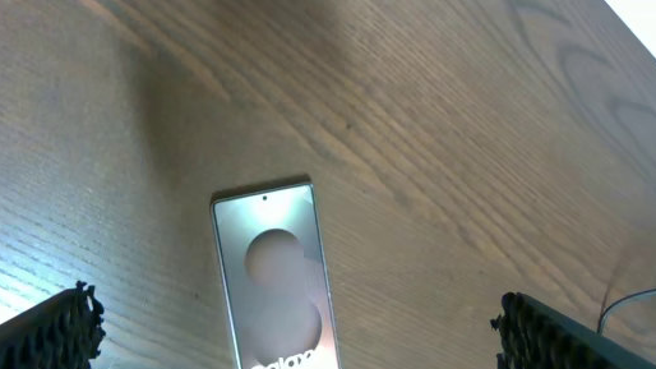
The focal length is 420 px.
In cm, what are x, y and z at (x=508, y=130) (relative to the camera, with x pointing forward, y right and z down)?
(43.1, 18.4, -5.5)

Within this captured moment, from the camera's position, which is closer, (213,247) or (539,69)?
(213,247)

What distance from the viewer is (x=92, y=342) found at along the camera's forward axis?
0.304 feet

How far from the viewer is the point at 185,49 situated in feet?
0.92

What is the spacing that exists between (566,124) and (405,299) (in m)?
0.28

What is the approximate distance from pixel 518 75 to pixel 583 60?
116 mm

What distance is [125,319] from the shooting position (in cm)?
26.5

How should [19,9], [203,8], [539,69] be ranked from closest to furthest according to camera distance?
[19,9] < [203,8] < [539,69]

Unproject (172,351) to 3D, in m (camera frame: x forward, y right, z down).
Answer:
(0.279, -0.105, 0.113)

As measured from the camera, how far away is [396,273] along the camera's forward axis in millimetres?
366

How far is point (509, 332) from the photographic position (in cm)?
9.7

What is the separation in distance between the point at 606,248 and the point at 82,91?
569 millimetres

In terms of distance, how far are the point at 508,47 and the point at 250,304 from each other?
0.36 metres

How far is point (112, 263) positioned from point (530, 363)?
250 mm

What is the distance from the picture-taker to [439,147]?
388mm

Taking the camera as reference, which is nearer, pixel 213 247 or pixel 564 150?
pixel 213 247

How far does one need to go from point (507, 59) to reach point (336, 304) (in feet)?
0.98

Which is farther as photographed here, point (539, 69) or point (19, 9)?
point (539, 69)

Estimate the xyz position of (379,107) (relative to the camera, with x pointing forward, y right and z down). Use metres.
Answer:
(0.355, 0.044, -0.066)

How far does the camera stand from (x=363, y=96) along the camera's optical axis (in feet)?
1.14

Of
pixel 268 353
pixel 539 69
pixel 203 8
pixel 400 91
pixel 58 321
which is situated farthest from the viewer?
pixel 539 69

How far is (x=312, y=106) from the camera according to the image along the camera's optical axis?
326 millimetres

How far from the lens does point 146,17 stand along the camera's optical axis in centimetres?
26.6
